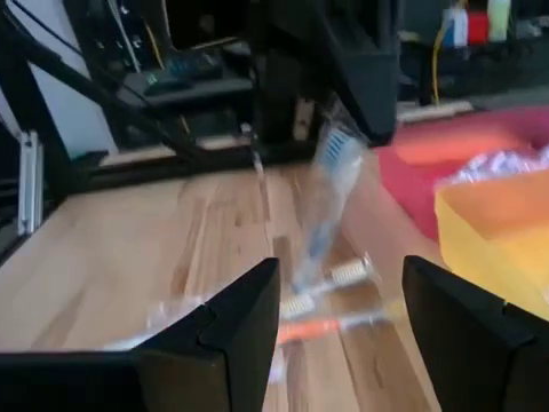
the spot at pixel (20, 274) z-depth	17.3 inches
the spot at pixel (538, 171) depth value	12.7 inches
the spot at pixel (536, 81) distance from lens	137.7 inches
